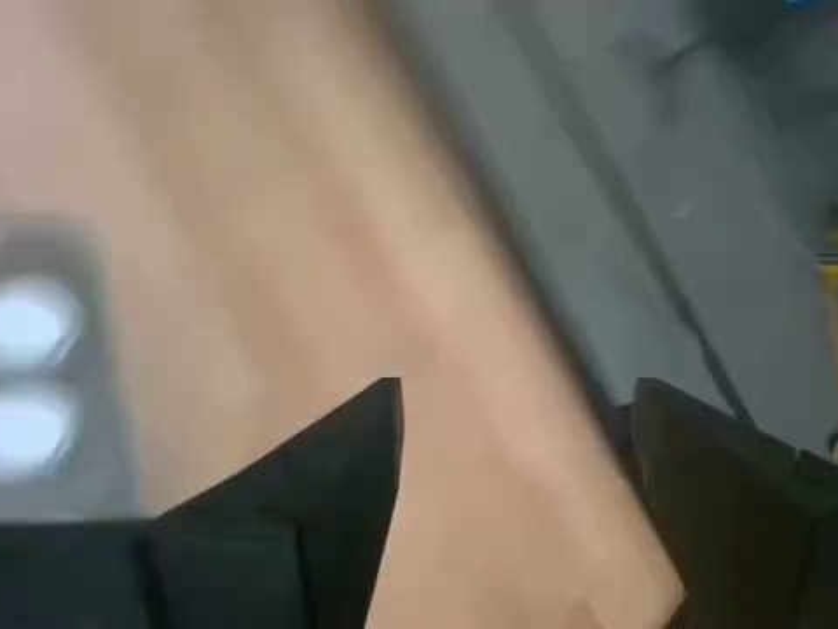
The gripper's remaining advance to be level with the basket at <91, 378> is 21.1 cm.
